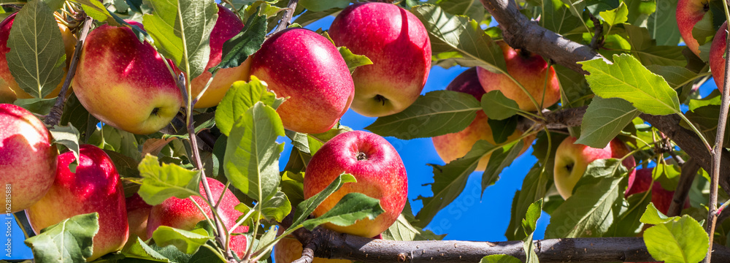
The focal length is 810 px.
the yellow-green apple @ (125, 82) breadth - 78 millimeters
